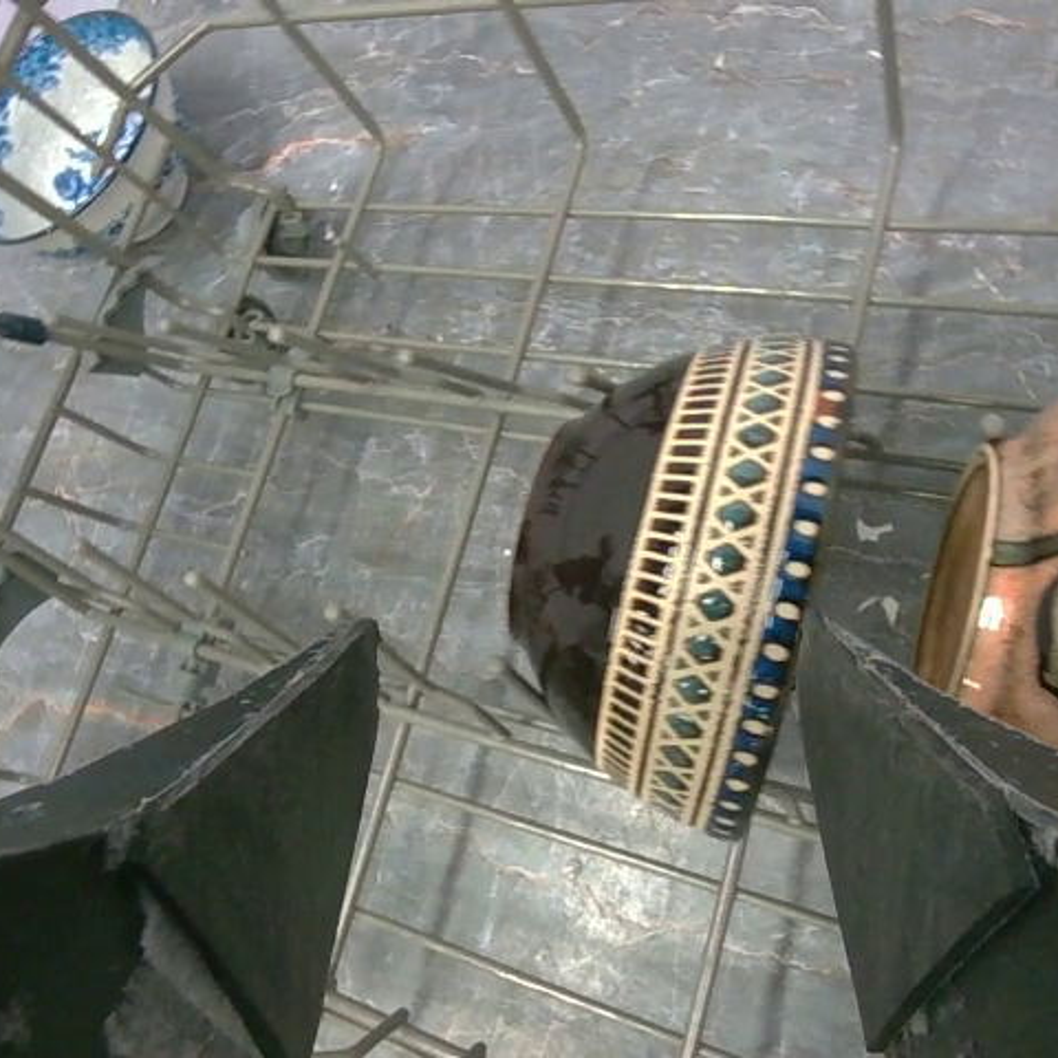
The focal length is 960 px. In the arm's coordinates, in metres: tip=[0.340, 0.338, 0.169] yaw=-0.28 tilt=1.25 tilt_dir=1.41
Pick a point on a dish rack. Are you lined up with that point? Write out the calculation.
Dish rack: at (300, 236)
Where the gripper would land if lowered vertically: (645, 674)
Error right in the picture ≈ -0.192 m
Error up in the picture ≈ 0.229 m
Picture right, in the arm's axes = (cos(yaw), sin(yaw)) = (cos(-0.28), sin(-0.28)) = (0.961, -0.276)
Picture up, in the arm's axes = (-sin(yaw), cos(yaw)) = (0.276, 0.961)
Move = error right · picture right + error up · picture up = -0.192 · (0.961, -0.276) + 0.229 · (0.276, 0.961) = (-0.121, 0.273) m
Goal = tip + move = (0.340, 0.338) + (-0.121, 0.273) = (0.219, 0.611) m
Distance to move = √((-0.121)² + 0.273²) = 0.299 m
Lined up (within 0.02 m)? 0.299 ≥ 0.02, so no
